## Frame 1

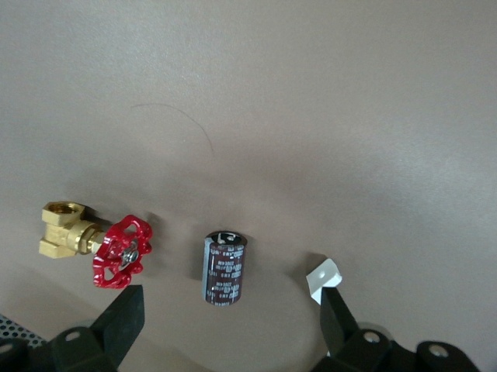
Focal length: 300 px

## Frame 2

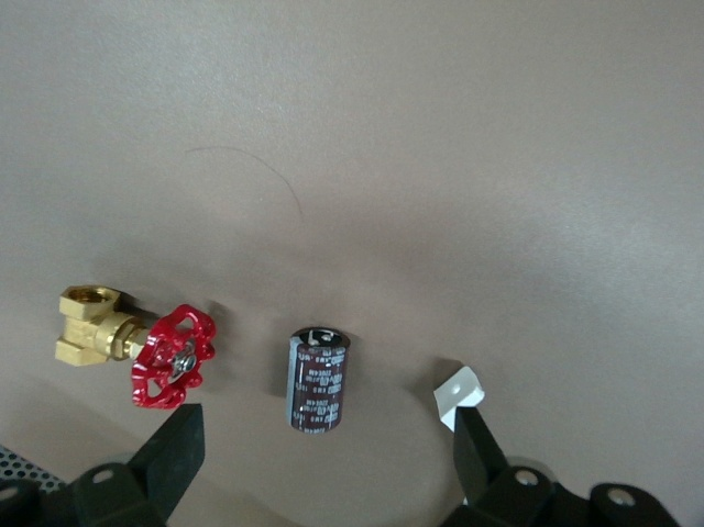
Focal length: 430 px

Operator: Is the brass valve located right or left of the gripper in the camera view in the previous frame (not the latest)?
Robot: left
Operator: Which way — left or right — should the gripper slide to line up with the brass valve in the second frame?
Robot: left
